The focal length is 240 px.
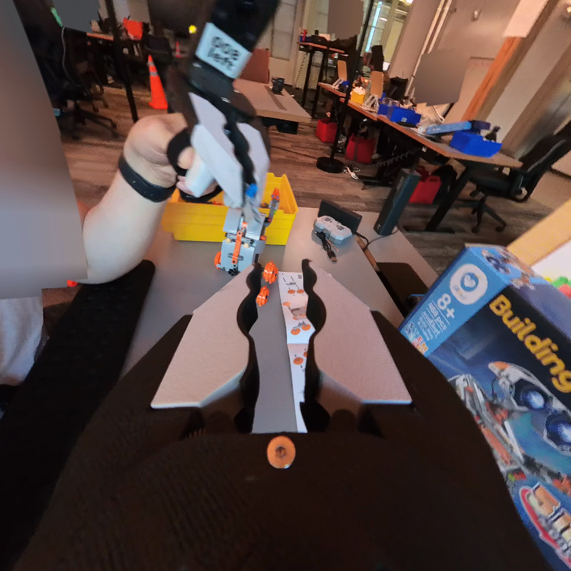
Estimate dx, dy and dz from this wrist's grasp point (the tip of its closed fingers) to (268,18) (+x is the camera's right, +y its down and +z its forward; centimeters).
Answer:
(-1.2, -20.1, 3.9)

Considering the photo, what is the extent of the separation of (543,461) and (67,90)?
12.718ft

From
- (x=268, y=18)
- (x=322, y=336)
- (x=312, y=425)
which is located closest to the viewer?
(x=322, y=336)

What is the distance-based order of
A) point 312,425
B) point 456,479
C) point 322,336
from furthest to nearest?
point 312,425, point 322,336, point 456,479

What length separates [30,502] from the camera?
0.22 meters

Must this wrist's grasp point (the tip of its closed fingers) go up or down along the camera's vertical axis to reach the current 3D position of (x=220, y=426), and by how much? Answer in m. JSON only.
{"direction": "down", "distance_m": 0.047}

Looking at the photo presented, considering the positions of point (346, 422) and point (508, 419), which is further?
point (508, 419)

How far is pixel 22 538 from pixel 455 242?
290.0 cm

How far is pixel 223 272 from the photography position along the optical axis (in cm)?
50.5

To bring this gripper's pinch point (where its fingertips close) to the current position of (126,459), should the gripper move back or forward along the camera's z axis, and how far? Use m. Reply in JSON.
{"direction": "back", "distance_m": 0.101}

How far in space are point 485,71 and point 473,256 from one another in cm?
664.1

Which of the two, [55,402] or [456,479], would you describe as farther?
[55,402]

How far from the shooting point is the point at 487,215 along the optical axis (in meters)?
2.94

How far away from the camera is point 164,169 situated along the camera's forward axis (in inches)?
10.35

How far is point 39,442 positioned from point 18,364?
11.5 cm

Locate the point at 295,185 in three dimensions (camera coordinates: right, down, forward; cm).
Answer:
(11.2, -112.1, 268.4)

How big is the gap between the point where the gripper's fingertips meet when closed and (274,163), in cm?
330.4

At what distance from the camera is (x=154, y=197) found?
11.80 inches

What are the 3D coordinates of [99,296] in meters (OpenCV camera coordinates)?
(-0.302, 0.019, 0.388)

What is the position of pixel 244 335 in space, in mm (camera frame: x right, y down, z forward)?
(-14, 17, 85)

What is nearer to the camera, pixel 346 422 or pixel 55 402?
pixel 346 422

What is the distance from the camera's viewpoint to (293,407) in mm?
335

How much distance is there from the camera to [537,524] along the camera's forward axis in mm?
211

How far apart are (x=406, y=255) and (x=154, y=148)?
0.64 metres

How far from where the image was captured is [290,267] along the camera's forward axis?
1.811 ft

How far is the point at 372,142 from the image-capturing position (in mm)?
3438

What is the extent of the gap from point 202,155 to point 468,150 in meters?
2.38
